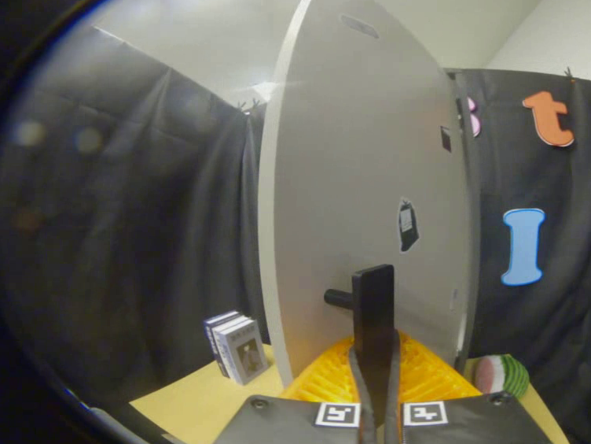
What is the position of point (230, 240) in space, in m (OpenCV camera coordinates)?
(-0.290, 0.088, 1.113)

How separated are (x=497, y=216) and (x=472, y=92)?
52.4 centimetres

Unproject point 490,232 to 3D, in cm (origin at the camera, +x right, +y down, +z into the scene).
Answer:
(59.7, 3.6, 63.5)

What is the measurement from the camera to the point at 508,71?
53.9 centimetres

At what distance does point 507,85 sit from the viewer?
550mm

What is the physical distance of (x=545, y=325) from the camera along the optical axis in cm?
50.2

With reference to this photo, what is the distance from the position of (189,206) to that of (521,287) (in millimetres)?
1233

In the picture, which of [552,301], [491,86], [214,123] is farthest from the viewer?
[214,123]

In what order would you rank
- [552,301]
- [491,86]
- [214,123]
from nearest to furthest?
[552,301]
[491,86]
[214,123]

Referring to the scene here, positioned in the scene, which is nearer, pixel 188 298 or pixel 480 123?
pixel 480 123

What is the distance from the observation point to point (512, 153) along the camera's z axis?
0.573 m

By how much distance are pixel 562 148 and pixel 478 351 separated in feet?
2.955

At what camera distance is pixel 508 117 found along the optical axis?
56.5cm

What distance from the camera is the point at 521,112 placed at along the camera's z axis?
1.747 ft

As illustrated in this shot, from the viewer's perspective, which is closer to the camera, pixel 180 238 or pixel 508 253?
pixel 508 253

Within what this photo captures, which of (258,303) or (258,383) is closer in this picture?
(258,383)

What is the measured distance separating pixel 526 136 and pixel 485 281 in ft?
1.927

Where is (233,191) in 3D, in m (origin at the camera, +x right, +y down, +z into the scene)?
(-0.288, -0.154, 1.152)

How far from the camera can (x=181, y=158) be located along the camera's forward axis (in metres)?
0.914

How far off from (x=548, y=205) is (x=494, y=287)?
14.42 inches

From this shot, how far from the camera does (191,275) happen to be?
36.19 inches

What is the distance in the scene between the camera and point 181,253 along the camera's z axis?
2.943 ft

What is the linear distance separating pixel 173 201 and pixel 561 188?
1.332 m
